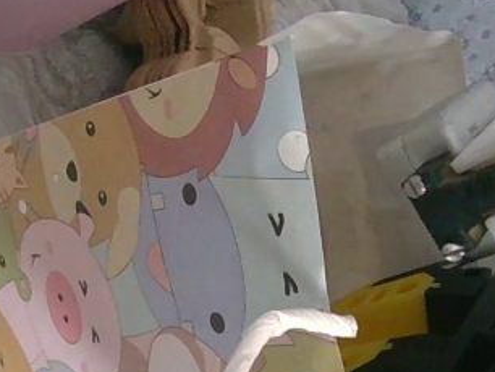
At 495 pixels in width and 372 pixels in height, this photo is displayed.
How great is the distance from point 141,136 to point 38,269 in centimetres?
7.8

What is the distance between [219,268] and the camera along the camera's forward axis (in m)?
0.17

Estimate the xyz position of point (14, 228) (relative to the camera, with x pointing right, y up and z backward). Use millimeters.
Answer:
(-85, -15, -225)

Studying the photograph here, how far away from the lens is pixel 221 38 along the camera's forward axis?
0.44 metres

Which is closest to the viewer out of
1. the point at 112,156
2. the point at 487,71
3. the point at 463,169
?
the point at 463,169

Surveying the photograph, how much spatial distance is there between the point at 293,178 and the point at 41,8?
9.93 inches

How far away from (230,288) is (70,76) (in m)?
0.31

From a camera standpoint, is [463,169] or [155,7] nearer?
[463,169]

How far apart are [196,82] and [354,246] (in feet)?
0.40

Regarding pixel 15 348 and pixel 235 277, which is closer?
pixel 235 277

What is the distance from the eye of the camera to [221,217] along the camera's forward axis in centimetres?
16.2

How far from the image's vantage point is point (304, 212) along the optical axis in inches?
5.79

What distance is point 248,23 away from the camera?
1.566ft

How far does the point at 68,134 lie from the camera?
0.635ft

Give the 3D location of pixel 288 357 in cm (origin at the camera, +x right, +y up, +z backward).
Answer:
(1.0, -4.4, -15.9)

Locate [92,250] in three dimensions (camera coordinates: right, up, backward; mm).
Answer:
(-49, -20, -197)

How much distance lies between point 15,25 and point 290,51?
0.887ft

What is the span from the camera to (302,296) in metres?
0.15

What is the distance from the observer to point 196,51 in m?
0.42

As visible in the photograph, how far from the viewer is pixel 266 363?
164 mm

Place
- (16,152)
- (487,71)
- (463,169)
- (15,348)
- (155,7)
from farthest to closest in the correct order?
(487,71), (155,7), (15,348), (16,152), (463,169)

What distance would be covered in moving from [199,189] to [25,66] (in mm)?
287

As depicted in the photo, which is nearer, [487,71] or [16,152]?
[16,152]
